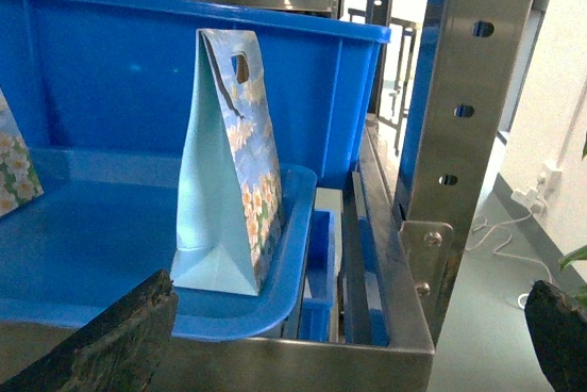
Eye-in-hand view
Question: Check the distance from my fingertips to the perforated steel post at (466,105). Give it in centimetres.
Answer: 20.3 centimetres in a straight line.

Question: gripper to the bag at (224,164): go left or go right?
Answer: Left for the bag at (224,164).

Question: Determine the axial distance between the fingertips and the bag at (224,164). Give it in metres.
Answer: About 0.138 metres along the axis.

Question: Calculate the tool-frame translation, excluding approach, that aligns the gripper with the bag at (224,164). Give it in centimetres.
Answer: The gripper should go 5.9 centimetres to the left and 3.7 centimetres down.

